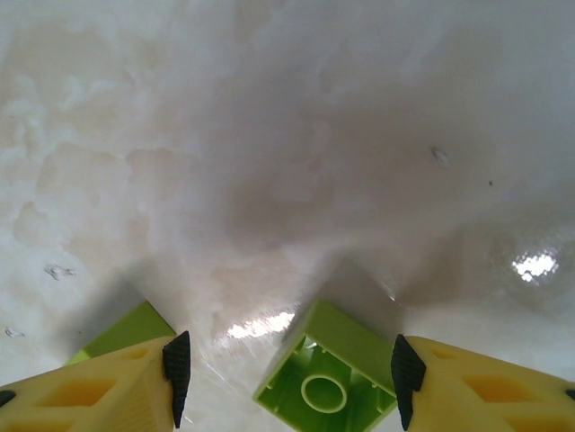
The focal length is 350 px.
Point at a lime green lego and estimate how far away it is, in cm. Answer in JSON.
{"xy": [328, 382], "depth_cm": 10.9}
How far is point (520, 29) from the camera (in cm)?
8.2
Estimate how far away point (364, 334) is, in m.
0.11
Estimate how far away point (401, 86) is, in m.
0.09
